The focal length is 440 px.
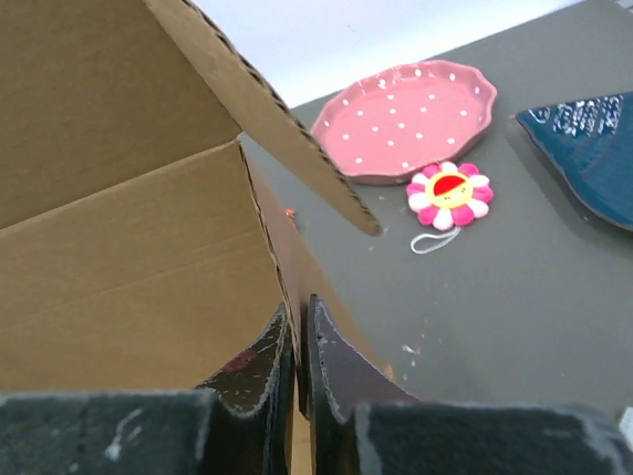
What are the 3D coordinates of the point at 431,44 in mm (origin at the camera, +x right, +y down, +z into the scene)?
(152, -256, 581)

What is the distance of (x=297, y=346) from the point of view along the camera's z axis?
4.06 inches

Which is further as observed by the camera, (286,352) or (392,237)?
(392,237)

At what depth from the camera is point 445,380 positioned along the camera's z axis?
0.289 metres

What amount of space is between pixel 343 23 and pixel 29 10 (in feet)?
1.635

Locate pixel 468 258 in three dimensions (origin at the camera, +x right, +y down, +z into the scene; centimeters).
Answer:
(12.1, 1.7, 34.5)

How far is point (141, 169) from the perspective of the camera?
0.498 feet

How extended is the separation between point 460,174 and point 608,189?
4.35 inches

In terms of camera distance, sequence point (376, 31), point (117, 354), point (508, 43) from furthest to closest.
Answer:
point (376, 31) > point (508, 43) > point (117, 354)

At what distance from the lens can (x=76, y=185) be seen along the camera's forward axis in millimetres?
157

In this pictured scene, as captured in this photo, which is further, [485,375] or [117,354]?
[485,375]

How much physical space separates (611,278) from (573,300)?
1.21 inches

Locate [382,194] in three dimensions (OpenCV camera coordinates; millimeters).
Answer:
(64, -42, 427)

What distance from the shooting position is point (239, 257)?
178 mm

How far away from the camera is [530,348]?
284 mm

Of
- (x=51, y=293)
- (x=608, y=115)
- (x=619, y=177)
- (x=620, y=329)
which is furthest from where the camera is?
(x=608, y=115)

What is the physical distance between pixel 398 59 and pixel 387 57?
16 mm

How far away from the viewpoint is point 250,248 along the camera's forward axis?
0.174 m

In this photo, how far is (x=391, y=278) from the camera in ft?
1.175

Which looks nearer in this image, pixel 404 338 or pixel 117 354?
pixel 117 354

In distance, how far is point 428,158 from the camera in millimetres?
422

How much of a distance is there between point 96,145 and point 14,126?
2.7 centimetres

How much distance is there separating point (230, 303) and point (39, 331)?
0.351 feet
